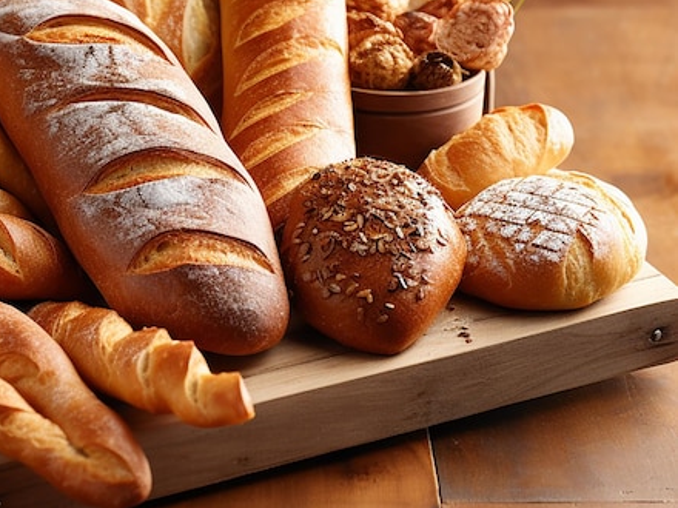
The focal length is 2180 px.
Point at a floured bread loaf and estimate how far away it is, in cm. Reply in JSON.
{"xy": [134, 168], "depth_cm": 130.5}
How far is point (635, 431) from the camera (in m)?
1.272
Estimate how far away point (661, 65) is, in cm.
177.8
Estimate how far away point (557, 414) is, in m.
1.288
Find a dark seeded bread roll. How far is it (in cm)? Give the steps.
Position in the image: (370, 254)
Endpoints: (345, 162), (398, 351)
Apparent size = √((398 - 345)² + (351 - 162)²) = 196 px
Actual size ≈ 11.5 cm
Depth = focal length × actual size / apparent size = 2180 × 11.5 / 196 = 127.9 cm
